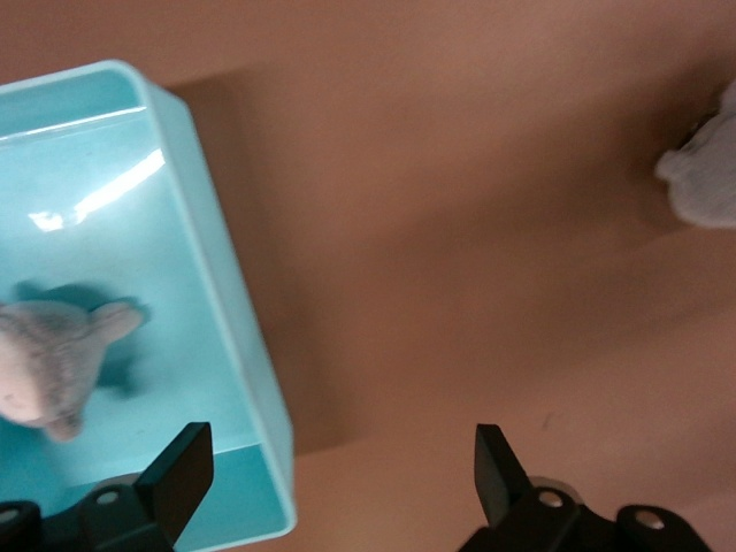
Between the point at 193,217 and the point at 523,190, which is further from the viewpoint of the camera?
the point at 523,190

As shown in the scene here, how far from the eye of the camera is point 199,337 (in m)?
0.37

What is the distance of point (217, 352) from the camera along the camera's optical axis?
380 millimetres

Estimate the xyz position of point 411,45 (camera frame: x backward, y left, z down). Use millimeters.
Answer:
(-319, -28, -170)

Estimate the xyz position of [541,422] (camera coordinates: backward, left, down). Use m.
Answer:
(-0.439, -0.168, 0.140)

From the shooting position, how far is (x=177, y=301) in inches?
14.27

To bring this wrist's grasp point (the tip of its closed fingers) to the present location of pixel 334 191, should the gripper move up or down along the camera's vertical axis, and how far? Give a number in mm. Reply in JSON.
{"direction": "up", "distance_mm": 132}

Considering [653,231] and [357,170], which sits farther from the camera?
[653,231]

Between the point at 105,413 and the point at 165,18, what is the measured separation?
0.32m

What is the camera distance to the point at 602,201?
1.218 feet

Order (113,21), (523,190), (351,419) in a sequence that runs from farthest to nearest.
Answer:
(351,419)
(523,190)
(113,21)

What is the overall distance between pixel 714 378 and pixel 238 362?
45.9 centimetres

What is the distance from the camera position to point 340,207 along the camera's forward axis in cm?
35.2

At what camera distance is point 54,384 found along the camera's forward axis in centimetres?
30.5

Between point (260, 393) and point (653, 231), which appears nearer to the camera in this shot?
point (260, 393)

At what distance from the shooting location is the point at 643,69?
34.0 centimetres

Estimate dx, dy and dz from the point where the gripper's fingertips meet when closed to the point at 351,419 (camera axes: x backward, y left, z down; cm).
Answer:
(-25.2, 0.9, 6.7)

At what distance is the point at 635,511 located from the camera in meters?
0.10

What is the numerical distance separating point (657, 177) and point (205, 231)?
359 millimetres

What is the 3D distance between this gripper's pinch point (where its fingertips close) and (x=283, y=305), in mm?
222

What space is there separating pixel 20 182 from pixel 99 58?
10.9cm

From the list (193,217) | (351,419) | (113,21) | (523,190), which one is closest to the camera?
(193,217)

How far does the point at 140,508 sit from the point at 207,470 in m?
0.04

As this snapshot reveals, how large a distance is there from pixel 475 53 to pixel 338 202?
14.9cm

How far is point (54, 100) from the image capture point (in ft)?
0.84

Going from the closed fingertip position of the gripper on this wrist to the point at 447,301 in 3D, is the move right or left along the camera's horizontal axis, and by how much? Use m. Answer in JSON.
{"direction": "right", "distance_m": 0.076}

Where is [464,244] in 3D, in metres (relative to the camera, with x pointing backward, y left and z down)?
(-0.371, -0.077, -0.030)
